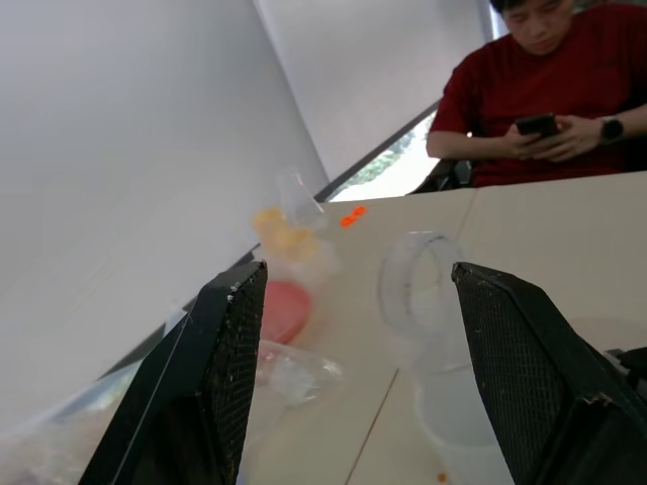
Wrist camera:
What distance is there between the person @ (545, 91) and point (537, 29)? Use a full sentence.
The actual distance between the person @ (545, 91) and point (537, 29) is close to 15 cm.

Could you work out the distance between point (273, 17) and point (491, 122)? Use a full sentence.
The straight-line distance between point (273, 17) and point (491, 122) is 64 cm.

